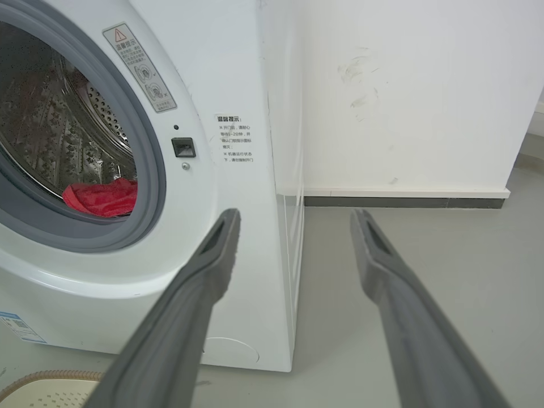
Of the surface at (508, 389) and the surface at (197, 104), which is a longer way from the camera?
The surface at (508, 389).
Depth of the surface at (188, 370) from the viewer (mm)?
67 mm.
How far off is the surface at (178, 56) from whoever took this picture (mm)?
237 mm.
Now find how far the surface at (508, 389) is from the surface at (188, 370). I need it in mm.
688 mm.
